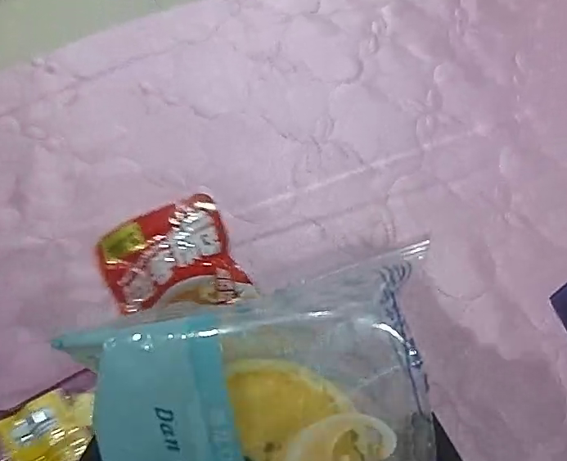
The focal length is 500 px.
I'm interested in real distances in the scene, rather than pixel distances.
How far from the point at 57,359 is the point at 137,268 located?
5.1 cm

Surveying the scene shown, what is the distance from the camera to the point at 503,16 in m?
0.313

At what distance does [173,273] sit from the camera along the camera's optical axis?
0.193 m

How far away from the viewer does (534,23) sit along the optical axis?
31.3cm

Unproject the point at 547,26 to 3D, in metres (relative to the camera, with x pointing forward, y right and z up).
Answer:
(0.313, 0.193, 0.154)

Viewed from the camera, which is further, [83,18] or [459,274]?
[83,18]

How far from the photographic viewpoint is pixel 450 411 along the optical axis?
17.6 cm

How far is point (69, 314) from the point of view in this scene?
19.6 centimetres

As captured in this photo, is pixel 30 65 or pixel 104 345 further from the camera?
pixel 30 65

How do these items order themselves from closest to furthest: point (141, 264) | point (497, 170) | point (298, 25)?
1. point (141, 264)
2. point (497, 170)
3. point (298, 25)

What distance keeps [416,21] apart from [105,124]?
20.2cm

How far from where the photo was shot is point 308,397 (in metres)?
0.087

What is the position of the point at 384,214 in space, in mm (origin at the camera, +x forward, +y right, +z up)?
(223, 45, 8)

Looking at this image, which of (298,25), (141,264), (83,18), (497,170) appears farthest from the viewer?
(83,18)

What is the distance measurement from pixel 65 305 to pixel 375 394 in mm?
154

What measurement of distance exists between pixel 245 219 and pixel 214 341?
0.134 meters

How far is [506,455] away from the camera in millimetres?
167

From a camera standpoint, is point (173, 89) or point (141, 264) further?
point (173, 89)

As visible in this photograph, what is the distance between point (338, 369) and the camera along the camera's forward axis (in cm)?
9.1

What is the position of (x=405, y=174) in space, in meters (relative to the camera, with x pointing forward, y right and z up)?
(0.236, 0.058, 0.028)

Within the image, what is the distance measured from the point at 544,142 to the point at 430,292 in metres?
0.123

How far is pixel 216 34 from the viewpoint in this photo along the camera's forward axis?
288 millimetres
